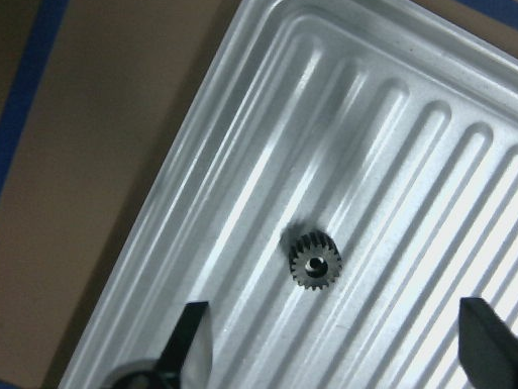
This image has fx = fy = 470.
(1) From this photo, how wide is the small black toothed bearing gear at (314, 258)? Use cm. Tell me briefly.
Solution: Width-wise, the small black toothed bearing gear at (314, 258) comes in at 2.1 cm.
